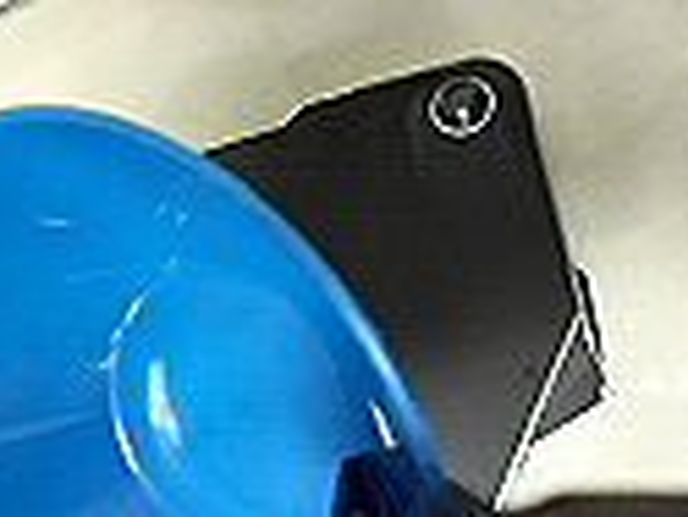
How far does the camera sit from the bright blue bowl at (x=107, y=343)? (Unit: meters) Its depth is about 0.18m.
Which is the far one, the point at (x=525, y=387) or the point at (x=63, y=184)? Looks like the point at (x=525, y=387).
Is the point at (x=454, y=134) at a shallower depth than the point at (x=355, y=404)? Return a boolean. False
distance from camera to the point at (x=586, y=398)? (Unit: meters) 0.45m or so.
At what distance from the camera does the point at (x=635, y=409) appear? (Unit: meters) Looks like 0.63m.
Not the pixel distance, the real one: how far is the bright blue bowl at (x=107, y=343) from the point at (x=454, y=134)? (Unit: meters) Roughly 0.35m.
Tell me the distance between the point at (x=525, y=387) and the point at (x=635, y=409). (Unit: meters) About 0.34m apart.
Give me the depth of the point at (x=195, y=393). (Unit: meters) 0.17m or so.
